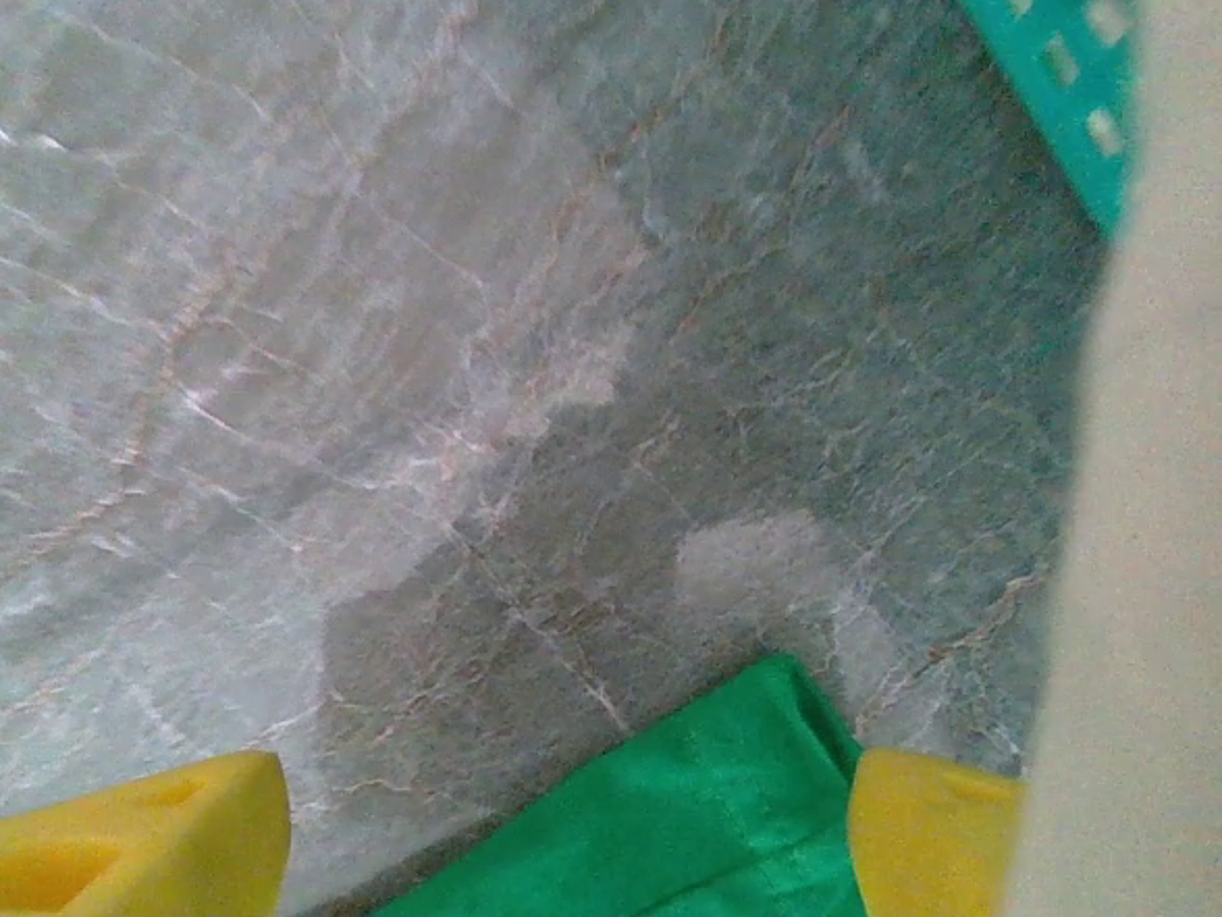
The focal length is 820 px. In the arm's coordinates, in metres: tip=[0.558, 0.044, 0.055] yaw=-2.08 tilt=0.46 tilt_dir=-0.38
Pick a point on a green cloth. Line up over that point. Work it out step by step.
Green cloth: pixel (688, 863)
Going straight down, the gripper lands at: (581, 710)
Offset right in the picture ~ 0.016 m
Offset up in the picture ~ -0.023 m
Picture right, in the arm's axes = (cos(yaw), sin(yaw)) = (cos(-2.08), sin(-2.08)) = (-0.487, -0.873)
Picture up, in the arm's axes = (-sin(yaw), cos(yaw)) = (0.873, -0.487)
Move = offset right * picture right + offset up * picture up = 0.016 * (-0.487, -0.873) + (-0.023) * (0.873, -0.487) = (-0.028, -0.003) m
Target = tip + move = (0.558, 0.044) + (-0.028, -0.003) = (0.530, 0.041) m
Distance to move = sqrt((-0.028)**2 + (-0.003)**2) = 0.028 m
Already lined up (within 0.02 m)? 0.028 >= 0.02, so no
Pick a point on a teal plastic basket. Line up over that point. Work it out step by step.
Teal plastic basket: pixel (1058, 42)
Going straight down, the gripper lands at: (581, 710)
Offset right in the picture ~ 0.061 m
Offset up in the picture ~ 0.090 m
Picture right, in the arm's axes = (cos(yaw), sin(yaw)) = (cos(-2.08), sin(-2.08)) = (-0.487, -0.873)
Picture up, in the arm's axes = (-sin(yaw), cos(yaw)) = (0.873, -0.487)
Move = offset right * picture right + offset up * picture up = 0.061 * (-0.487, -0.873) + 0.090 * (0.873, -0.487) = (0.049, -0.097) m
Target = tip + move = (0.558, 0.044) + (0.049, -0.097) = (0.607, -0.053) m
Distance to move = sqrt(0.049**2 + (-0.097)**2) = 0.109 m
Already lined up (within 0.02 m)? 0.109 >= 0.02, so no
